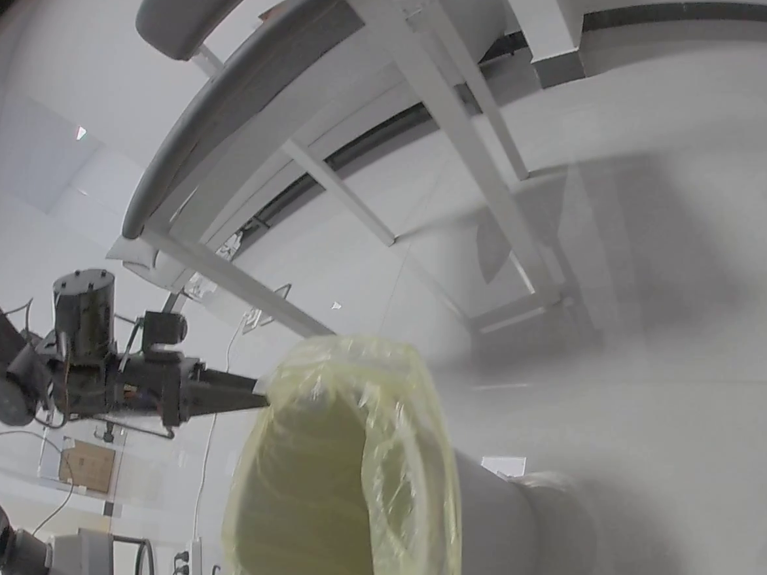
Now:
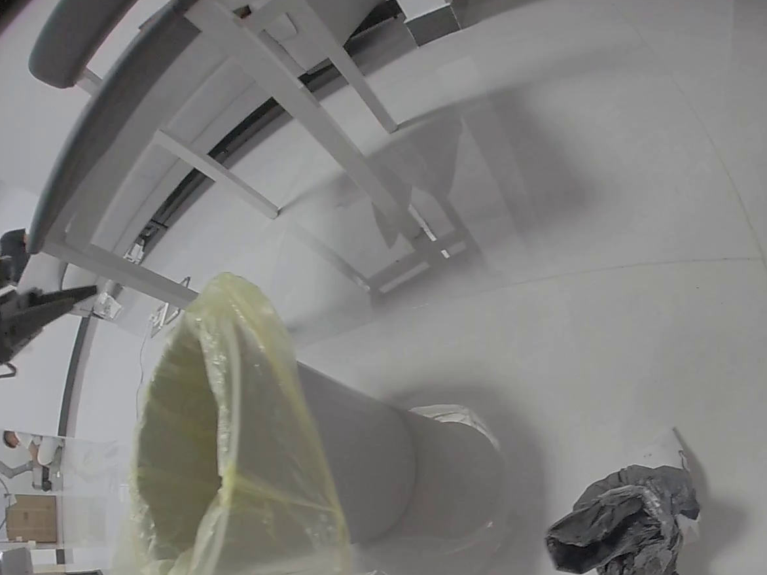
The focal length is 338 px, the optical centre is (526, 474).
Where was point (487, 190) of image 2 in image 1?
[631, 266]
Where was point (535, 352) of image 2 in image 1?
[678, 459]
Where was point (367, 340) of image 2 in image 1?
[492, 406]
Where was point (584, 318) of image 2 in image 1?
[730, 431]
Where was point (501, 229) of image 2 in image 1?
[647, 315]
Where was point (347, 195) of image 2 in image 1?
[472, 240]
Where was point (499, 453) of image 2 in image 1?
[628, 558]
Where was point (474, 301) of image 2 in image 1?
[616, 390]
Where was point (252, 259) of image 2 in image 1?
[362, 285]
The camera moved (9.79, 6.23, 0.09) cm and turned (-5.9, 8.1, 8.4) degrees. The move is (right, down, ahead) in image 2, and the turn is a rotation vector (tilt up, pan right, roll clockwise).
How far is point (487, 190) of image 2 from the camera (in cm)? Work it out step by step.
Same point in image 1: (631, 266)
Lens distortion: too large to triangulate
Estimated depth ≈ 39.8 cm
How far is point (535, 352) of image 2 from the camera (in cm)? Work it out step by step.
Same point in image 1: (678, 459)
Lens distortion: too large to triangulate
Estimated depth ≈ 36.3 cm
